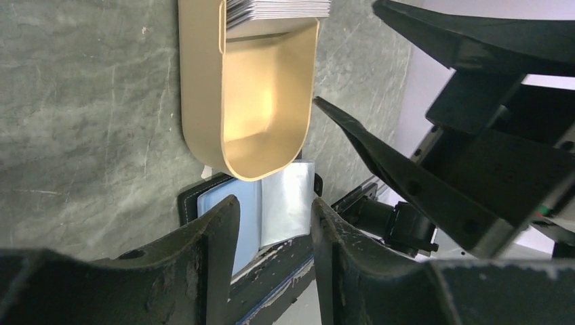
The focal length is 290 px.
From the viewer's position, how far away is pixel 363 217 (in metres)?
0.54

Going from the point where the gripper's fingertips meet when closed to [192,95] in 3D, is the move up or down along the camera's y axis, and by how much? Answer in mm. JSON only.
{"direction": "up", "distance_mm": 59}

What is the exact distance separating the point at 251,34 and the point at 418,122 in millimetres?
657

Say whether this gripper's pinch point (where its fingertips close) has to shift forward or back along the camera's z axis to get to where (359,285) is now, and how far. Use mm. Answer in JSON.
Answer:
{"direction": "back", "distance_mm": 103}

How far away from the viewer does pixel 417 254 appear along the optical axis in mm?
476

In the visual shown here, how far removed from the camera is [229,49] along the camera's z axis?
0.21 metres

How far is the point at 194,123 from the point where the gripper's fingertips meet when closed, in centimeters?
7.3

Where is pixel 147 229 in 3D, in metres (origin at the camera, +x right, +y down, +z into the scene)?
(-0.093, 0.044, 0.194)

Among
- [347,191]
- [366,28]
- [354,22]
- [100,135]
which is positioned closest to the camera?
[100,135]

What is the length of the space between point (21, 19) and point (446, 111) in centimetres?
22.5

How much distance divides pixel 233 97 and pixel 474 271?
212 millimetres

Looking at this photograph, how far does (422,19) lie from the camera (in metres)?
0.16

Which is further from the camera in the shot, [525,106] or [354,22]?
[354,22]

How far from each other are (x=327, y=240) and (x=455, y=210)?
0.09m

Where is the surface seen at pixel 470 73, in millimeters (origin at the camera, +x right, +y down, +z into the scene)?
(116, -58, 183)

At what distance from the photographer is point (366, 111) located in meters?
0.49

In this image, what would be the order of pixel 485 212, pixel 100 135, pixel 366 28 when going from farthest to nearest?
pixel 366 28
pixel 100 135
pixel 485 212

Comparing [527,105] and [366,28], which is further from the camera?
[366,28]

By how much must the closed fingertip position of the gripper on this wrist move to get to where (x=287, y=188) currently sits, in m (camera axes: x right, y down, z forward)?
(0.006, 0.006, 0.136)

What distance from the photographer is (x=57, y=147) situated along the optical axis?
0.14m

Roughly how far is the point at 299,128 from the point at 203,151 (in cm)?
9.3

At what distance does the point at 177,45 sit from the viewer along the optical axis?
0.18 m

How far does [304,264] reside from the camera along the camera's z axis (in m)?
0.42

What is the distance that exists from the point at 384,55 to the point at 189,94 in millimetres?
422

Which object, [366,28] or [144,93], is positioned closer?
[144,93]

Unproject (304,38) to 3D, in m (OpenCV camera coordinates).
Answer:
(0.014, -0.100, 0.231)

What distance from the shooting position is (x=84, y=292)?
37 millimetres
